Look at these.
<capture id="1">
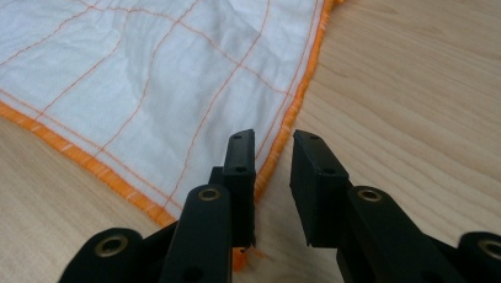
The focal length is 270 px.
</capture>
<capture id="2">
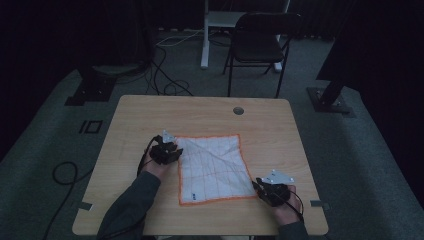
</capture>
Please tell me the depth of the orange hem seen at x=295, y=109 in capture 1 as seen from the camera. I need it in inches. 6.4
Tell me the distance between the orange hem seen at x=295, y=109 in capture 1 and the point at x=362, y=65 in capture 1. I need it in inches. 2.6
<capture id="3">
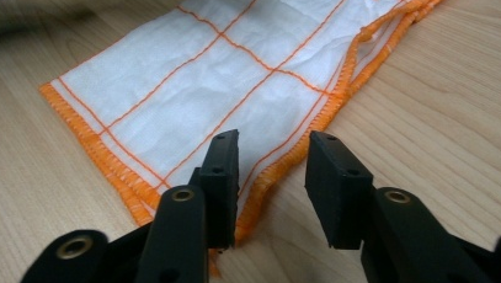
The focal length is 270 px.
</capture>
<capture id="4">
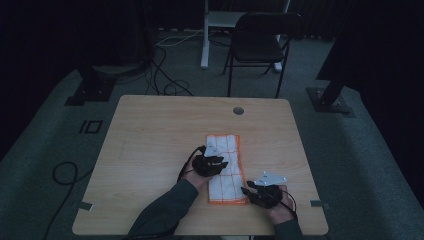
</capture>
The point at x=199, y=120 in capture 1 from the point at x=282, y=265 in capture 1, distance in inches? 3.3
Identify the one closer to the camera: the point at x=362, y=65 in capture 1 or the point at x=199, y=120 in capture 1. point at x=199, y=120 in capture 1
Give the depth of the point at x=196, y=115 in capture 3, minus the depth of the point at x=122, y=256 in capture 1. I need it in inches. 3.5
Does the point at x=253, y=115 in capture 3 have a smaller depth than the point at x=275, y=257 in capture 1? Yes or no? No
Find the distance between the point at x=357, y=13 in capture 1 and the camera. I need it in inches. 8.6
